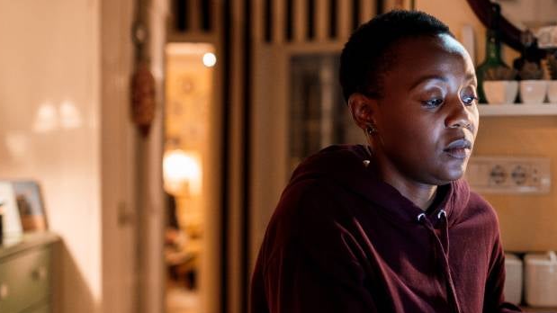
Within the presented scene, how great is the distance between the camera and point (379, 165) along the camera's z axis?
1.69 m

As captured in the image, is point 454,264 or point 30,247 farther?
point 30,247

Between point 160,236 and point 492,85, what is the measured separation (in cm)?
257

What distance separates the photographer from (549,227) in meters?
2.60

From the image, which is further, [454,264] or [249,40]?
[249,40]

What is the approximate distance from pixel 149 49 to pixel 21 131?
0.94 metres

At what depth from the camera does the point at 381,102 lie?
1636mm

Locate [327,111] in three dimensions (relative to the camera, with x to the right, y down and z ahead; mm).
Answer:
(342, -306, 7326)

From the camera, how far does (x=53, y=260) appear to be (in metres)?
3.74

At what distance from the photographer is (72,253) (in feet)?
12.3

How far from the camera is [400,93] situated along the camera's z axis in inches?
63.3

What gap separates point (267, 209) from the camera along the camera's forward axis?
24.3 feet

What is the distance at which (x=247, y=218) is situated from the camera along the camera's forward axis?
7261mm

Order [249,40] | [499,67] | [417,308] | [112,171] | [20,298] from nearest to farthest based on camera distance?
[417,308] < [499,67] < [20,298] < [112,171] < [249,40]

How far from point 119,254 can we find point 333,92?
3.50 metres

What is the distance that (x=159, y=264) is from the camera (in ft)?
15.5

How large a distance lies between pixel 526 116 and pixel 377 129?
3.38 feet

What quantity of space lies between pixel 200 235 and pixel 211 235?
482mm

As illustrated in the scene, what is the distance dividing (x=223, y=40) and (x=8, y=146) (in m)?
3.50

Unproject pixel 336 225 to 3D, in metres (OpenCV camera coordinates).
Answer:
(0.08, 0.10, 1.49)

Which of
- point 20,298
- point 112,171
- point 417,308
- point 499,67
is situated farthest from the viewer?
point 112,171

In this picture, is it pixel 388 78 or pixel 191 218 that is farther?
pixel 191 218

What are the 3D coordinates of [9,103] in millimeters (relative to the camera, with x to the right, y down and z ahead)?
(-950, -185, 3781)
